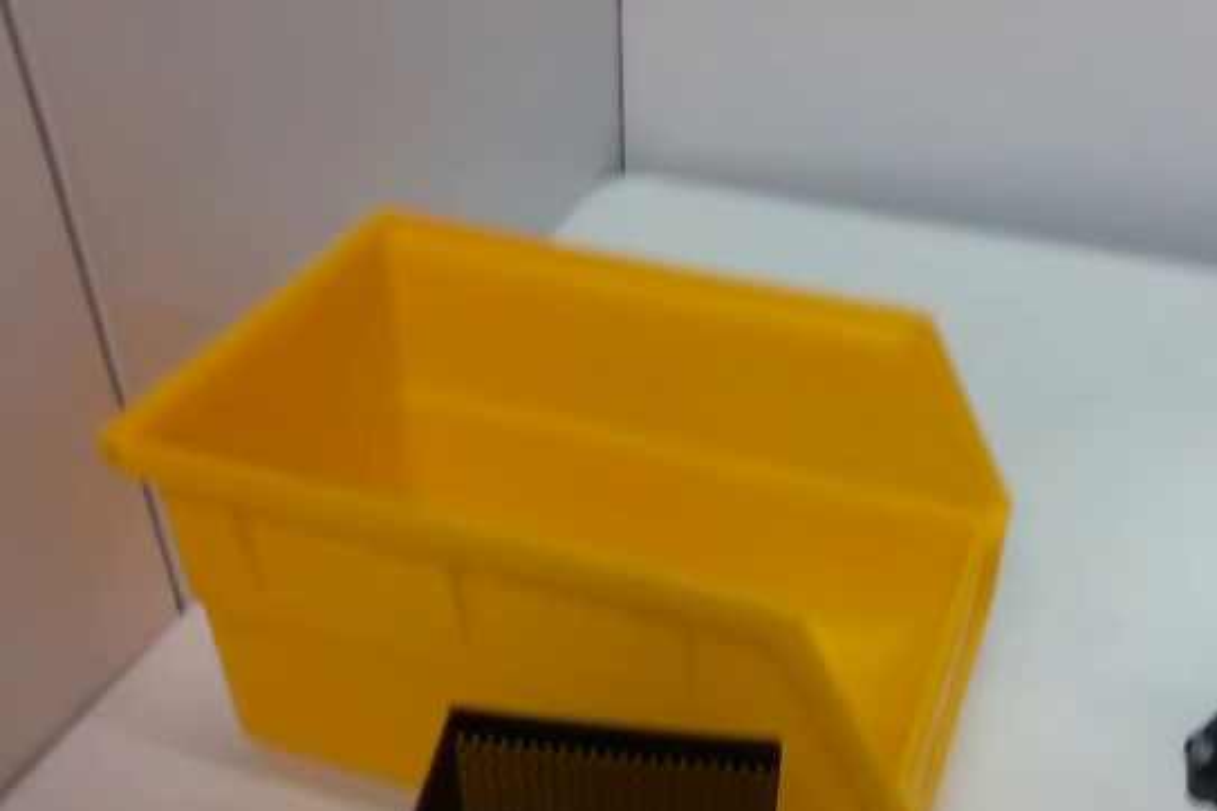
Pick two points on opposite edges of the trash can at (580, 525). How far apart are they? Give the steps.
Physical span ≈ 24.9 cm
Edge pixels: (166, 376), (974, 667)
Span in pixels = √((974 − 166)² + (667 − 376)²) = 859 px
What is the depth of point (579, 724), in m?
0.293
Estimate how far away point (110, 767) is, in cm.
42.9
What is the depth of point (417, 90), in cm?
56.4
